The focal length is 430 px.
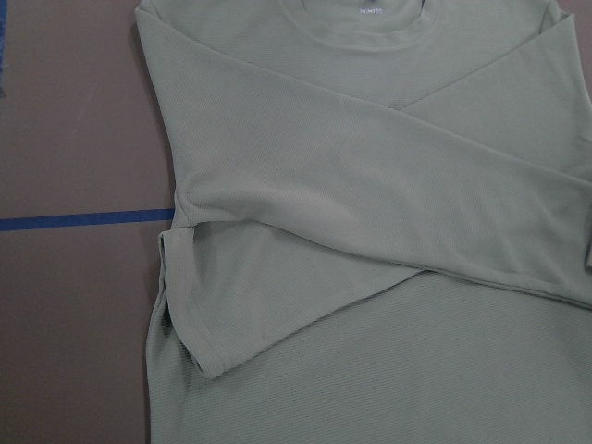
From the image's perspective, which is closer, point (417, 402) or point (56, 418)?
point (56, 418)

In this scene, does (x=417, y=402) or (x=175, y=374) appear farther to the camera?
(x=417, y=402)

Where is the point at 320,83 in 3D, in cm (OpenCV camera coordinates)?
(2.4, -14.2, 43.2)

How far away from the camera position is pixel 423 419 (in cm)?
34.6

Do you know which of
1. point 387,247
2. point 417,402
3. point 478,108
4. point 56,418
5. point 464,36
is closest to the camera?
point 56,418

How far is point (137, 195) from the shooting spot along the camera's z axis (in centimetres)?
36.3

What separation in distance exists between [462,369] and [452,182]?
0.173 m

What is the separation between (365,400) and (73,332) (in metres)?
0.230

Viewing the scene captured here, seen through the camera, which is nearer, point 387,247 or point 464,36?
point 387,247

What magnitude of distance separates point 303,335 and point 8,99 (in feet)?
1.058

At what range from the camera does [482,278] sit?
392 mm

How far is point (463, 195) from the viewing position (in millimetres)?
417

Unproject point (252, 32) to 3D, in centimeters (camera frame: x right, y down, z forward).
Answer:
(-4.5, -19.5, 43.7)

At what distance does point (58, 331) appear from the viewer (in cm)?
31.9

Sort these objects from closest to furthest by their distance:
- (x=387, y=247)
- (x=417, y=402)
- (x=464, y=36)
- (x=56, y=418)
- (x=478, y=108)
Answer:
(x=56, y=418), (x=417, y=402), (x=387, y=247), (x=478, y=108), (x=464, y=36)

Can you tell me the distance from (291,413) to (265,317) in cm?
7.5

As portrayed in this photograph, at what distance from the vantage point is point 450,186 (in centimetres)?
41.7

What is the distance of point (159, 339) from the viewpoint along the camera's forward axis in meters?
0.325

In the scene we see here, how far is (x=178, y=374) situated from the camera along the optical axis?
12.65 inches

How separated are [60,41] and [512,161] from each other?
45.4cm

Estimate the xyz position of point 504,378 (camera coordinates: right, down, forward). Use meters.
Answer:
(0.179, 0.132, 0.369)

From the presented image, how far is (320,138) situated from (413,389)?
0.237 metres

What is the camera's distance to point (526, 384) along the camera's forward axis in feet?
1.215
